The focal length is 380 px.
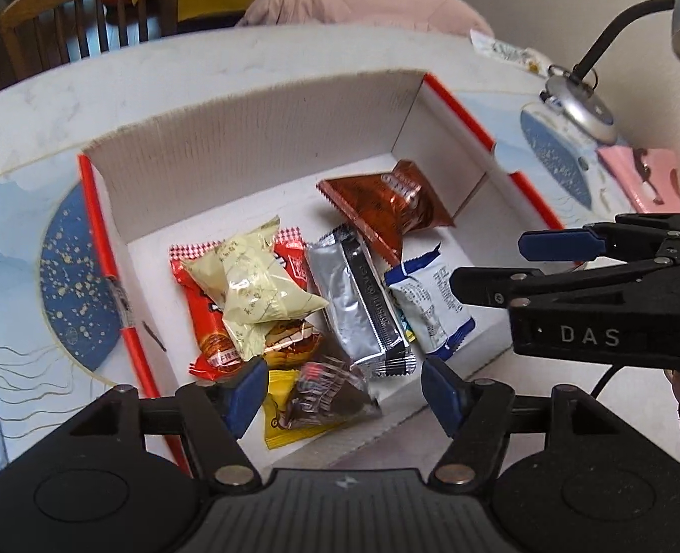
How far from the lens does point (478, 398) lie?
9.5 cm

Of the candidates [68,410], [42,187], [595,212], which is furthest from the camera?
[595,212]

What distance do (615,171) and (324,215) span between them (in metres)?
0.530

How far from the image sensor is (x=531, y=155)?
453 mm

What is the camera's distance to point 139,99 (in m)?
0.348

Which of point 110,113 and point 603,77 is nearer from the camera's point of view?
point 110,113

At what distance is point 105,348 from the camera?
9.30 inches

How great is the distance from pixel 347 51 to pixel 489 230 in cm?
34.4

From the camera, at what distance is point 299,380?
226 mm

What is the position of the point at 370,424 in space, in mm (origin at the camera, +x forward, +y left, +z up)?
(250, -21, -104)

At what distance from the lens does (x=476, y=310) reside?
319 millimetres

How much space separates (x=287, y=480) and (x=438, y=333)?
0.228 m

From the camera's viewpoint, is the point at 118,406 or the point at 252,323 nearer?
the point at 118,406

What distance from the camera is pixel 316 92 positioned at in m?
0.258

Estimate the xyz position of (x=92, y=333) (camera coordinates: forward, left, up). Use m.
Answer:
(0.238, 0.187, -0.043)

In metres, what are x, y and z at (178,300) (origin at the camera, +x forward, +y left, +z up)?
(0.265, 0.121, -0.018)

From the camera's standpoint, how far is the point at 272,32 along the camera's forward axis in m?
0.454

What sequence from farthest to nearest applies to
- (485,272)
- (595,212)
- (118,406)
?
1. (595,212)
2. (485,272)
3. (118,406)

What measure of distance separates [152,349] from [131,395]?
10.1cm

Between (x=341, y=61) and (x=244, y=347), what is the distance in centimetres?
41.3

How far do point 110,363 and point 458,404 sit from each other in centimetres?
24.4

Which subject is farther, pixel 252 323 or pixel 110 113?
pixel 110 113

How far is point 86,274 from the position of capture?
10.06 inches
